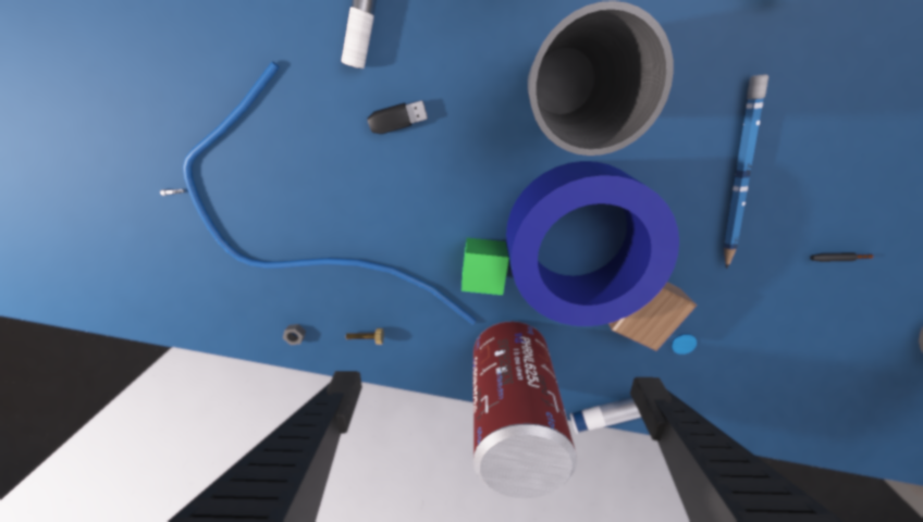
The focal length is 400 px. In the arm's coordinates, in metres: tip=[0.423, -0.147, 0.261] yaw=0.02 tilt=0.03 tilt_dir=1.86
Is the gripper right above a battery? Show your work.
Battery: pixel (358, 33)
Going straight down, the gripper lands at: (483, 207)
Offset right in the picture ≈ -0.082 m
Offset up in the picture ≈ 0.117 m
Picture right, in the arm's axes = (cos(yaw), sin(yaw)) = (cos(0.02), sin(0.02)) = (1.000, 0.020)
Picture up, in the arm's axes = (-sin(yaw), cos(yaw)) = (-0.020, 1.000)
Move = offset right · picture right + offset up · picture up = -0.082 · (1.000, 0.020) + 0.117 · (-0.020, 1.000) = (-0.084, 0.115) m
New position = tip + move = (0.423, -0.147) + (-0.084, 0.115) = (0.339, -0.032) m
Length of the move = √((-0.084)² + 0.115²) = 0.142 m
Lined up (within 0.02 m)? 0.142 ≥ 0.02, so no
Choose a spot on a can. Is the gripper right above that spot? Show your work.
Can: pixel (518, 414)
Going straight down, the gripper lands at: (483, 207)
Offset right in the picture ≈ 0.023 m
Offset up in the picture ≈ -0.100 m
Picture right, in the arm's axes = (cos(yaw), sin(yaw)) = (cos(0.02), sin(0.02)) = (1.000, 0.020)
Picture up, in the arm's axes = (-sin(yaw), cos(yaw)) = (-0.020, 1.000)
Move = offset right · picture right + offset up · picture up = 0.023 · (1.000, 0.020) + (-0.100) · (-0.020, 1.000) = (0.025, -0.100) m
New position = tip + move = (0.423, -0.147) + (0.025, -0.100) = (0.448, -0.247) m
Length of the move = √(0.025² + (-0.100)²) = 0.103 m
Lined up (within 0.02 m)? 0.103 ≥ 0.02, so no
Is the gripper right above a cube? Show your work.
Cube: pixel (484, 265)
Going straight down, the gripper lands at: (483, 207)
Offset right in the picture ≈ 0.002 m
Offset up in the picture ≈ -0.034 m
Picture right, in the arm's axes = (cos(yaw), sin(yaw)) = (cos(0.02), sin(0.02)) = (1.000, 0.020)
Picture up, in the arm's axes = (-sin(yaw), cos(yaw)) = (-0.020, 1.000)
Move = offset right · picture right + offset up · picture up = 0.002 · (1.000, 0.020) + (-0.034) · (-0.020, 1.000) = (0.003, -0.034) m
New position = tip + move = (0.423, -0.147) + (0.003, -0.034) = (0.426, -0.181) m
Length of the move = √(0.003² + (-0.034)²) = 0.034 m
Lined up (within 0.02 m)? 0.034 ≥ 0.02, so no
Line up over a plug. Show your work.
Plug: pixel (396, 117)
Going straight down, the gripper lands at: (483, 207)
Offset right in the picture ≈ -0.061 m
Offset up in the picture ≈ 0.066 m
Picture right, in the arm's axes = (cos(yaw), sin(yaw)) = (cos(0.02), sin(0.02)) = (1.000, 0.020)
Picture up, in the arm's axes = (-sin(yaw), cos(yaw)) = (-0.020, 1.000)
Move = offset right · picture right + offset up · picture up = -0.061 · (1.000, 0.020) + 0.066 · (-0.020, 1.000) = (-0.062, 0.065) m
New position = tip + move = (0.423, -0.147) + (-0.062, 0.065) = (0.361, -0.082) m
Length of the move = √((-0.062)² + 0.065²) = 0.090 m
Lined up before moving (within 0.02 m)? 0.090 ≥ 0.02, so no
